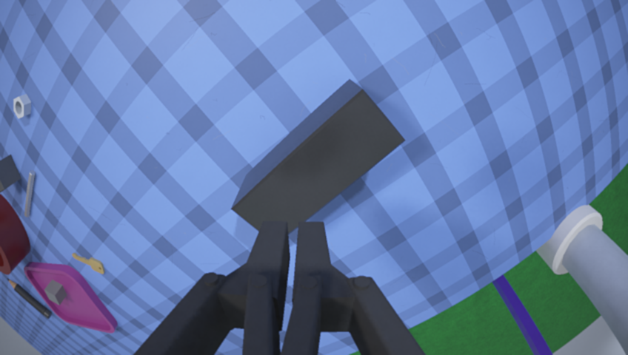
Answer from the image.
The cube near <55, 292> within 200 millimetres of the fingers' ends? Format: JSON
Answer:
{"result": false}
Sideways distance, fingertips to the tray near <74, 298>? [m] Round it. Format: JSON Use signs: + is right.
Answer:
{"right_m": -0.33}
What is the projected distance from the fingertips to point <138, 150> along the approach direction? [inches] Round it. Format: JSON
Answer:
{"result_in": 3}
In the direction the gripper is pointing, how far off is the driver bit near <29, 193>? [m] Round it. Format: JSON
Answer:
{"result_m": 0.07}
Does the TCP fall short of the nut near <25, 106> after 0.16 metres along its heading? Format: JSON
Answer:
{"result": false}
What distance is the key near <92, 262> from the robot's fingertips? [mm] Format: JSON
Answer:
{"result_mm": 274}
